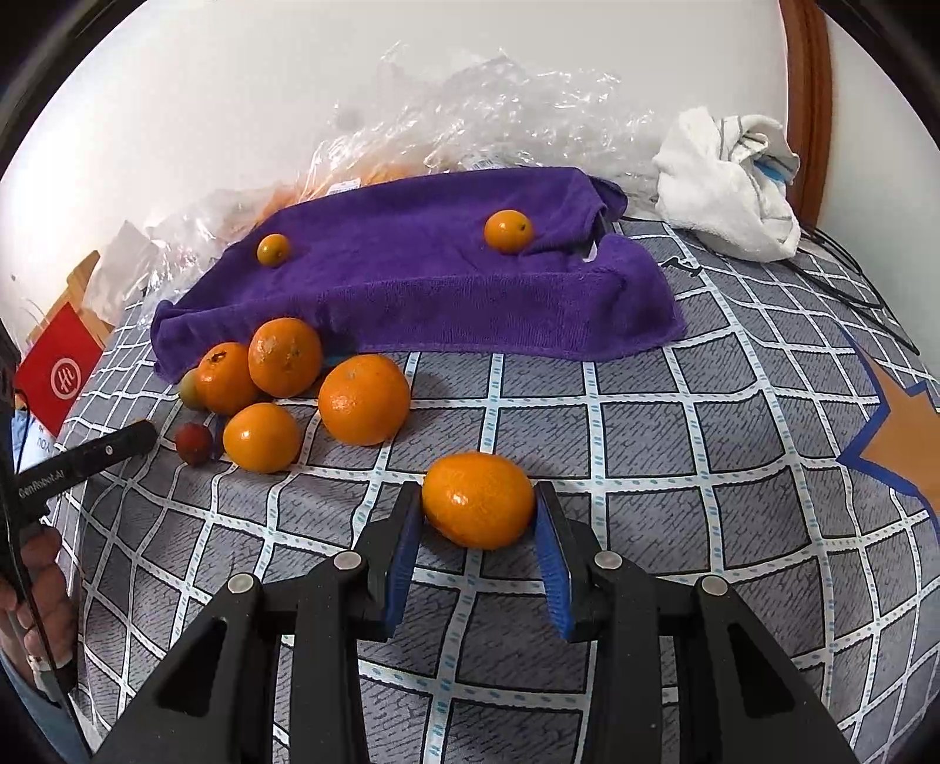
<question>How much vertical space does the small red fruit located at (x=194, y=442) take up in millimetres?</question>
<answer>19mm</answer>
